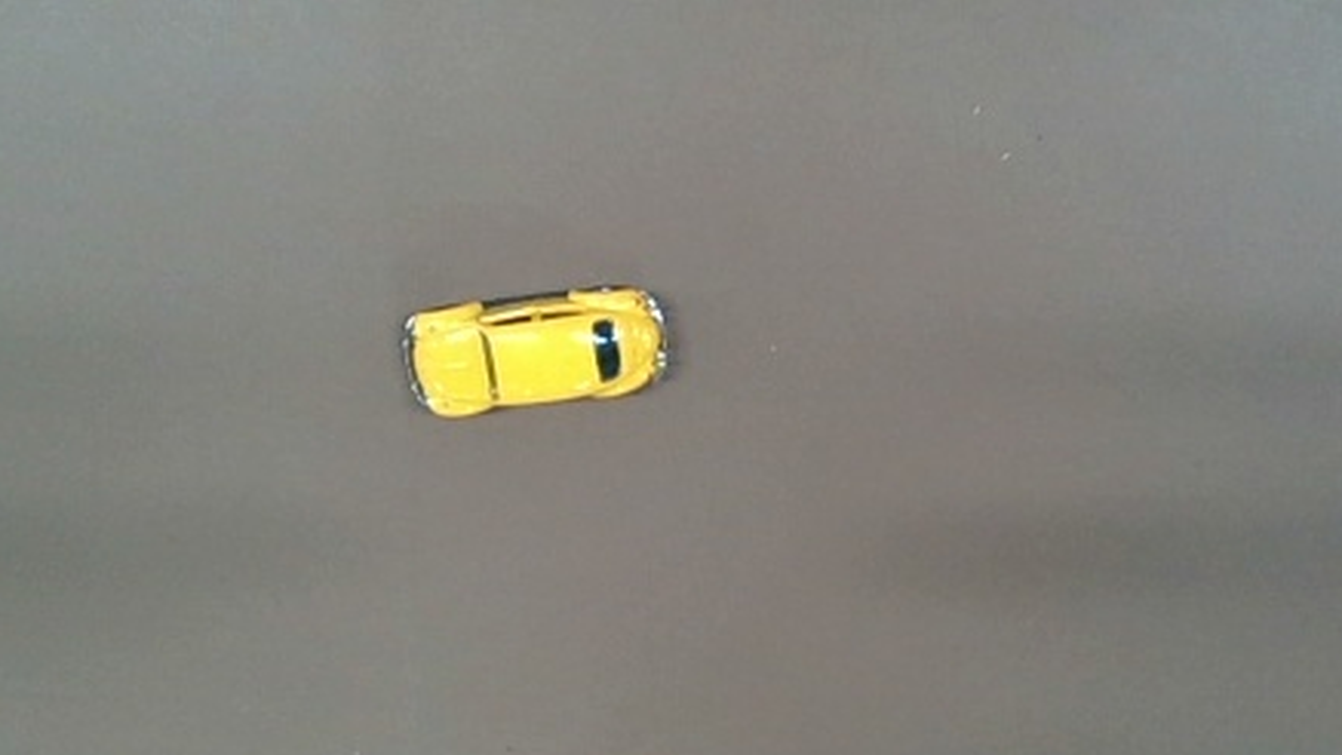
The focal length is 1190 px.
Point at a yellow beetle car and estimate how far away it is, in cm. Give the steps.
Pixel: (591, 342)
Edges: (408, 366), (664, 334)
Apparent span = sqrt((664 - 408)**2 + (366 - 334)**2) = 258 px
Physical span ~ 10.9 cm
Depth = focal length * physical span / apparent span = 1190 * 10.9 / 258 = 50.3 cm
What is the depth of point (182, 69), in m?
0.494
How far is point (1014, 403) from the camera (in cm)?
52.4
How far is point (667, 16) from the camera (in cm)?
48.6
